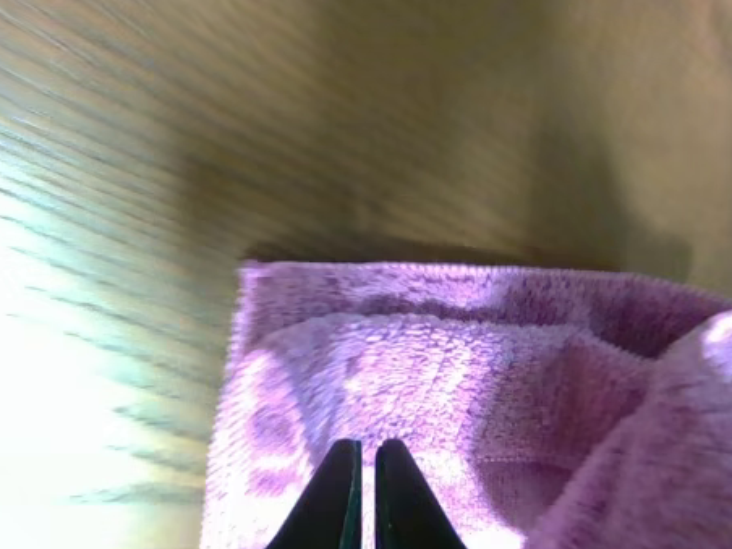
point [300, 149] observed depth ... 0.13 m.
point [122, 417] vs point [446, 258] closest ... Point [122, 417].
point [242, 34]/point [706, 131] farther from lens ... Point [706, 131].
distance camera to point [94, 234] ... 0.12 m.
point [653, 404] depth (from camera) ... 0.14 m.
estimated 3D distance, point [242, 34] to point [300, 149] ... 0.03 m.
